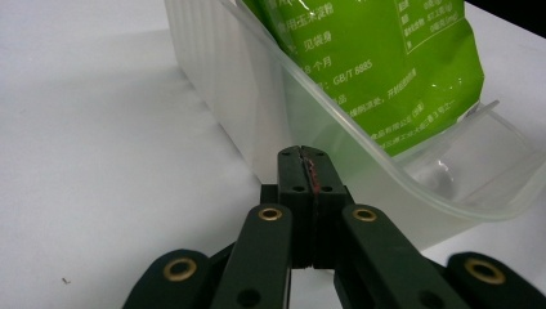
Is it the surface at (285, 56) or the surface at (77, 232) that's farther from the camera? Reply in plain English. Between the surface at (285, 56) and the surface at (77, 232), the greater distance from the camera belongs to the surface at (77, 232).
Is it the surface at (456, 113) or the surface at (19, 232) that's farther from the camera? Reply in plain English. Between the surface at (456, 113) and the surface at (19, 232), the greater distance from the camera belongs to the surface at (456, 113).
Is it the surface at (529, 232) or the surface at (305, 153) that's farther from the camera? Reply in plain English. Between the surface at (529, 232) and the surface at (305, 153), the greater distance from the camera belongs to the surface at (529, 232).
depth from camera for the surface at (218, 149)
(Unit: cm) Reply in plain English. The camera is separated from the surface at (218, 149) by 19 centimetres.
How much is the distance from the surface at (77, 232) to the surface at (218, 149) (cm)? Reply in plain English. A straight line from the surface at (77, 232) to the surface at (218, 149) would be 9 centimetres long.
